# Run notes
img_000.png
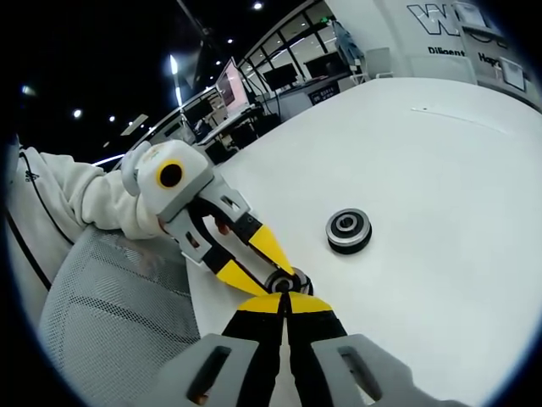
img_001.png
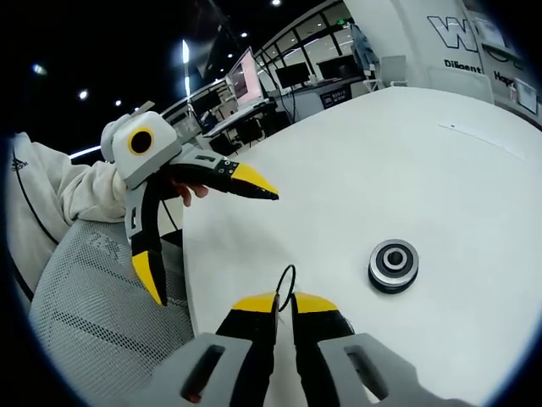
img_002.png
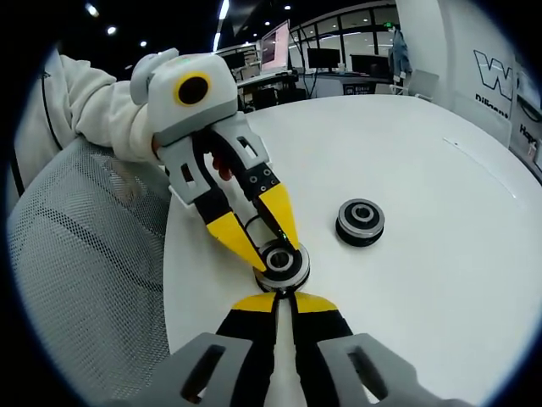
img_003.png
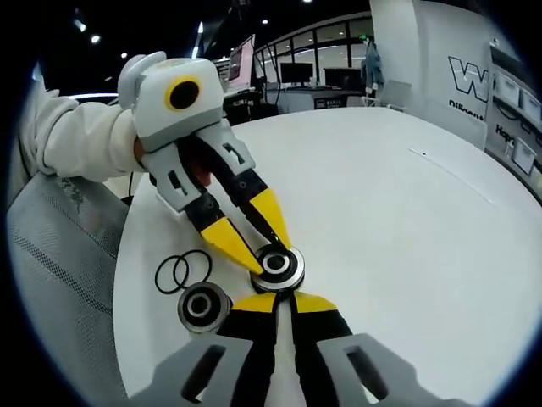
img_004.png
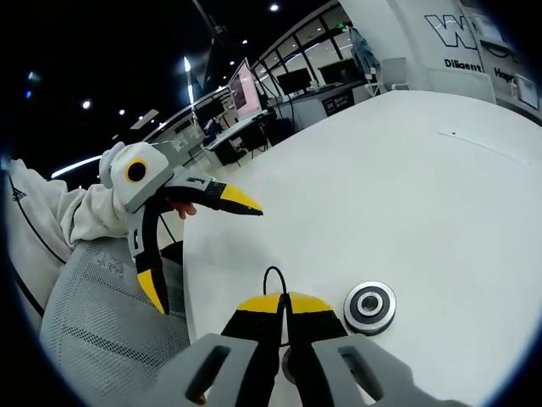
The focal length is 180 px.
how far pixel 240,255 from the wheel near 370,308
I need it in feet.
0.6

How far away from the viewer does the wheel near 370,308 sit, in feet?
0.3

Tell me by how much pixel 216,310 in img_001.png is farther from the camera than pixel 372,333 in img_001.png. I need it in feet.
0.2

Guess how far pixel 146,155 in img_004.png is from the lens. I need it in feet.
0.5

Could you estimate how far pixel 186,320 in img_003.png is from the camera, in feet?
0.3

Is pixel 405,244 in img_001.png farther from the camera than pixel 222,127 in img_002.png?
Nope.

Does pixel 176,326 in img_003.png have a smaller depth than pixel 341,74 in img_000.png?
Yep.

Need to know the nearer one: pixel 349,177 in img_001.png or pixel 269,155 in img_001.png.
pixel 349,177 in img_001.png

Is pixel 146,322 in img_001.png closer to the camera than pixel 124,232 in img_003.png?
Yep.

